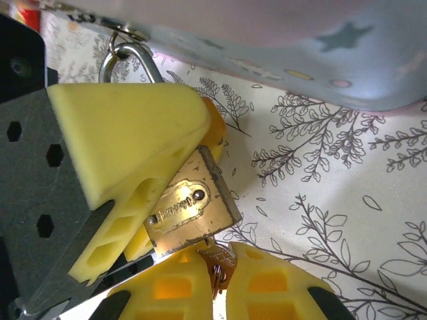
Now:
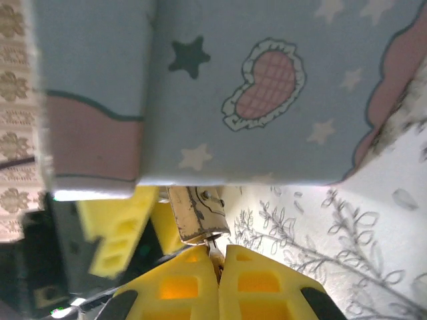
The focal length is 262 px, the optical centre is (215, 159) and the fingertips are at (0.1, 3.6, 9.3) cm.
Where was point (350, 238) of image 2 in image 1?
[319, 238]
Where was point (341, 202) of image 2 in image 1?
[310, 206]
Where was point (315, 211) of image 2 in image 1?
[281, 215]
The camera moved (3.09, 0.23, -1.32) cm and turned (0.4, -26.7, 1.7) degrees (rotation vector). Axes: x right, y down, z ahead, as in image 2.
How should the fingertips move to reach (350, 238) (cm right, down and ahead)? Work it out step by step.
Same point in image 1: (319, 238)
Lens distortion: small
Without the rotation = (319, 238) rotated by (-0.4, 26.7, -1.7) degrees = (514, 266)
Parallax in x = 514 - 350 = 164 px
Pixels from centre = 514 - 215 = 299 px
Depth = (focal length * move right - pixels from centre * move ahead) / parallax = (262 * 3.09 - 299 * (-1.32)) / 164 = (809.58 - (-394.68)) / 164 = 1204.26 / 164 = 7.3 cm
Right of the camera = (x - centre x) * depth / focal length = (350 - 215) * 7.3 / 262 = 3.8 cm
Down from the camera = (y - centre y) * depth / focal length = (238 - 159) * 7.3 / 262 = 2.2 cm
Offset = (right, down, depth) - fingertips = (3.8, 2.2, 7.3) - (0.1, 3.6, 9.3) = (3.7, -1.4, -2.0) cm
Would the fingertips close on that exact spot? no
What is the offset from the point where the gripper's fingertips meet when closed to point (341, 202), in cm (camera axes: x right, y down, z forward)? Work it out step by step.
Same point in image 1: (310, 206)
Lens distortion: small
Without the rotation = (310, 206) rotated by (-0.4, 26.7, -1.7) degrees = (495, 220)
Parallax in x = 495 - 341 = 154 px
Pixels from centre = 495 - 215 = 280 px
Depth = (focal length * move right - pixels from centre * move ahead) / parallax = (262 * 3.09 - 280 * (-1.32)) / 154 = (809.58 - (-369.6)) / 154 = 1179.18 / 154 = 7.7 cm
Right of the camera = (x - centre x) * depth / focal length = (341 - 215) * 7.7 / 262 = 3.7 cm
Down from the camera = (y - centre y) * depth / focal length = (202 - 159) * 7.7 / 262 = 1.3 cm
Offset = (right, down, depth) - fingertips = (3.7, 1.3, 7.7) - (0.1, 3.6, 9.3) = (3.6, -2.3, -1.6) cm
Would the fingertips close on that exact spot? no
